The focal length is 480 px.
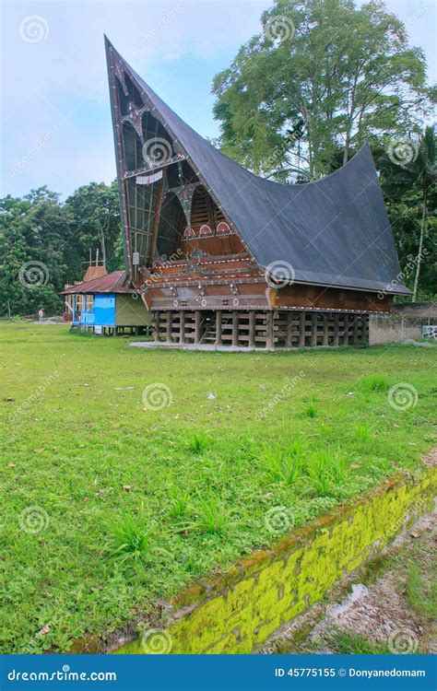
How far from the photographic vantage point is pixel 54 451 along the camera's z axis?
425cm

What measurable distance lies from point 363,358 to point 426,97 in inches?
789

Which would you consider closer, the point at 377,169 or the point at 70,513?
the point at 70,513

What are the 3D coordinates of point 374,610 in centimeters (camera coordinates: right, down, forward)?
(87, 148, 271)

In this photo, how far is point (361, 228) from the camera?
21672 mm

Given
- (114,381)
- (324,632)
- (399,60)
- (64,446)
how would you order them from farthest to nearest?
(399,60)
(114,381)
(64,446)
(324,632)

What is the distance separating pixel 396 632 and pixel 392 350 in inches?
540

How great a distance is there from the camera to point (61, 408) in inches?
240

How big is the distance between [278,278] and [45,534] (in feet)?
39.9

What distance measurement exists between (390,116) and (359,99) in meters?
1.92

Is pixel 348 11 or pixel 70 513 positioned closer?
pixel 70 513

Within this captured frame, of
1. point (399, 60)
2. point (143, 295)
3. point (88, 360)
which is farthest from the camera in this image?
point (399, 60)

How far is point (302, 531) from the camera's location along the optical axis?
268 cm

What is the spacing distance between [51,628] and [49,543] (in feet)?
2.33

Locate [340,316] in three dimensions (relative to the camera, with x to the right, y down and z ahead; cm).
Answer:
(469, -111, 1861)

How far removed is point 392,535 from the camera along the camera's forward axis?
11.3ft

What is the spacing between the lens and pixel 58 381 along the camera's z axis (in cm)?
849

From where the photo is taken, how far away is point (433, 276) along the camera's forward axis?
2525 cm

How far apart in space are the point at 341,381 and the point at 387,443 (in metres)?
4.00

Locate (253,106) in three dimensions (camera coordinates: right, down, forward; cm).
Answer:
(192, -1332, 2698)

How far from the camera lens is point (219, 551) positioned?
2467 mm

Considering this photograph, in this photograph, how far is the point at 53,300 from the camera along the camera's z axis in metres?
44.7
